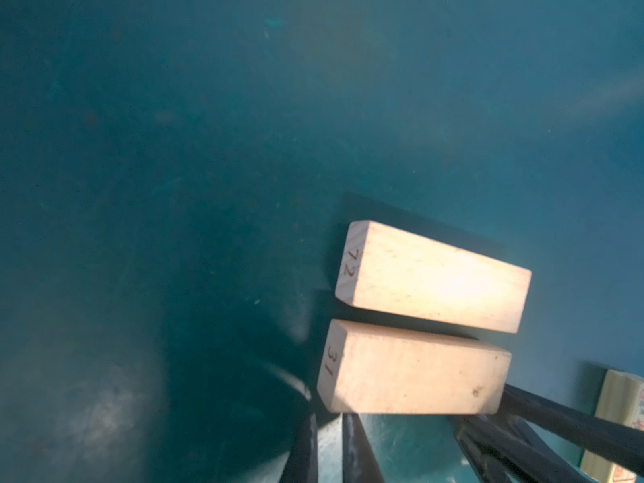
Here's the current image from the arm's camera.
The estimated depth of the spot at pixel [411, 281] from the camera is 3.4 in.
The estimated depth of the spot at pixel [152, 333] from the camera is 3.0 in.
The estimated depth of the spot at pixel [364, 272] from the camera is 3.2 in.
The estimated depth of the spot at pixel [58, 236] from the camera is 2.7 in.
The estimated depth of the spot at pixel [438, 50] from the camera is 4.0 in.
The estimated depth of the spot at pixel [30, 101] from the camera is 2.6 in.
